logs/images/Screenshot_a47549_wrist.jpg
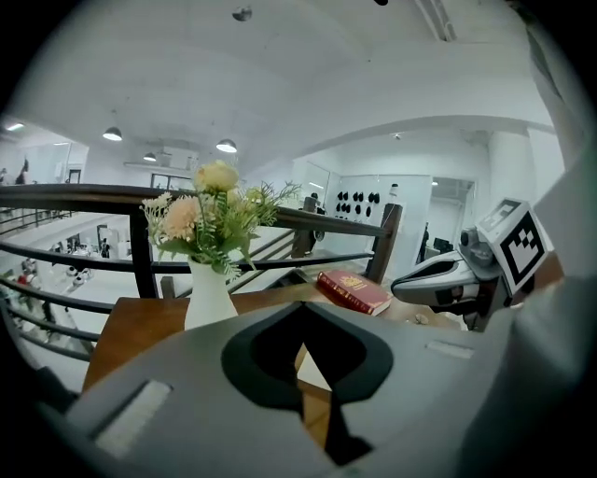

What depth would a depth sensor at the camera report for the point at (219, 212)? ~0.14 m
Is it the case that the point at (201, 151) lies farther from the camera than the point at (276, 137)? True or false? true
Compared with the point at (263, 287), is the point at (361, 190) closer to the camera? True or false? false
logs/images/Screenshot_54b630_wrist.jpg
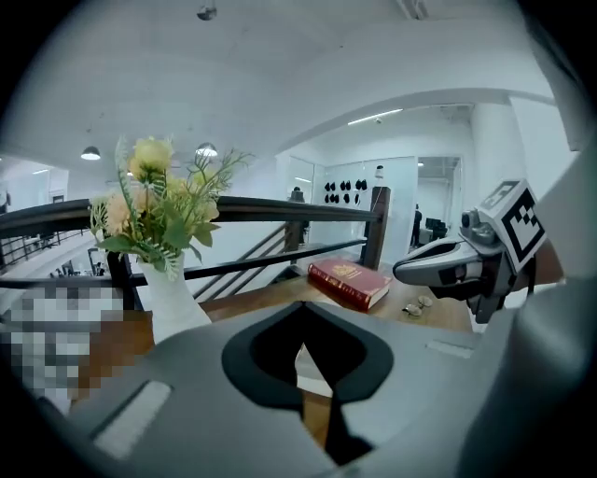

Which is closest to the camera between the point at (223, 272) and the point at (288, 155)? the point at (223, 272)
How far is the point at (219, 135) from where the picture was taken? ~3.10 m
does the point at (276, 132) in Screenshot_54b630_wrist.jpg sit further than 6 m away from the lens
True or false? false
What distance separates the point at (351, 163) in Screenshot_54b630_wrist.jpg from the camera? ~3.44 m
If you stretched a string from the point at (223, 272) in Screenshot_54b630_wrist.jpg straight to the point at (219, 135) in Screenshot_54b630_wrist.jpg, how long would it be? ~4.47 m
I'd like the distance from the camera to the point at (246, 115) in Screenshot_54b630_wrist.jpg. ~2.68 m
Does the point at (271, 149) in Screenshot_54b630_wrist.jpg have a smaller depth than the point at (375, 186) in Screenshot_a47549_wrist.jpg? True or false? true
